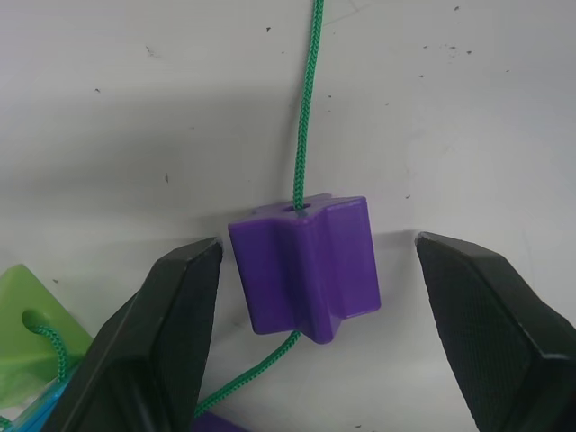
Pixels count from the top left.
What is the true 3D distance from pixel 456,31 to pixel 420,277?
approximately 7.2 cm
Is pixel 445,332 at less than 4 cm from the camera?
no
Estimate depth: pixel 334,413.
approximately 11.0 cm
